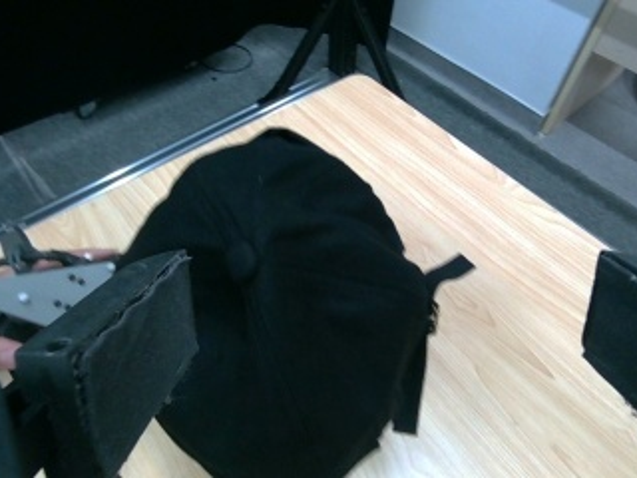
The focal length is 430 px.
> How far is the point at (x=132, y=50) located from the point at (x=140, y=166) (meters)? Digits only.
0.40
> How far away does the point at (x=140, y=166) sit from the point where this was shot (meters)? Digits only.
1.41
> Farther one, the point at (x=184, y=122) or the point at (x=512, y=297)?
point at (x=184, y=122)
> The point at (x=367, y=176) and the point at (x=616, y=66): which one is nearer to the camera?
point at (x=367, y=176)
> Let me know the depth of the point at (x=132, y=50). Answer in meters. Digits only.
1.46
